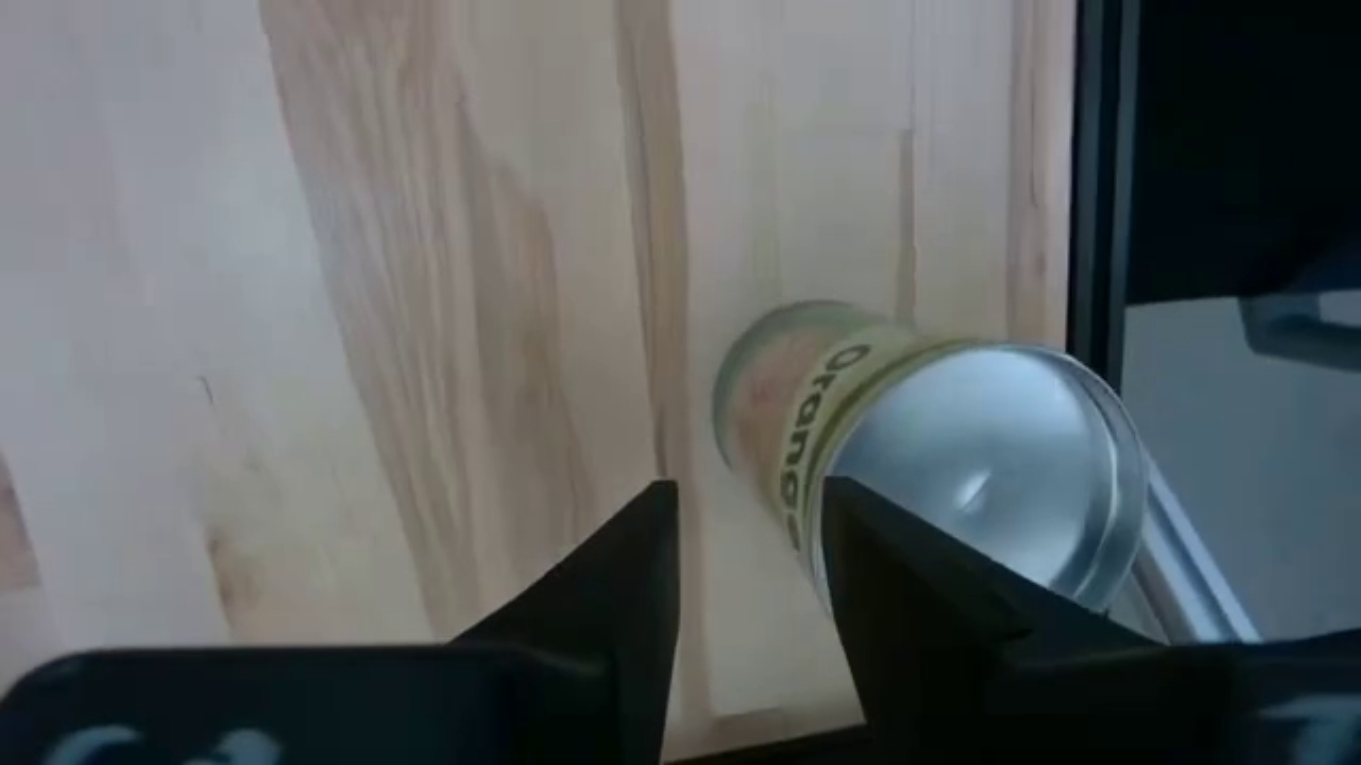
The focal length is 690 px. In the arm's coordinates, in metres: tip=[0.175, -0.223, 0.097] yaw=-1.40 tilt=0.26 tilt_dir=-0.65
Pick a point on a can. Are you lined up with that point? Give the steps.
Can: at (915, 460)
Going straight down, the gripper lands at: (658, 394)
Offset right in the picture ≈ 0.032 m
Offset up in the picture ≈ 0.004 m
Picture right, in the arm's axes = (cos(yaw), sin(yaw)) = (cos(-1.40), sin(-1.40)) = (0.170, -0.985)
Picture up, in the arm's axes = (-sin(yaw), cos(yaw)) = (0.985, 0.170)
Move = offset right × picture right + offset up × picture up = 0.032 × (0.170, -0.985) + 0.004 × (0.985, 0.170) = (0.009, -0.031) m
Target = tip + move = (0.175, -0.223) + (0.009, -0.031) = (0.184, -0.254) m
Distance to move = √(0.009² + (-0.031)²) = 0.032 m
Lined up (within 0.02 m)? 0.032 ≥ 0.02, so no
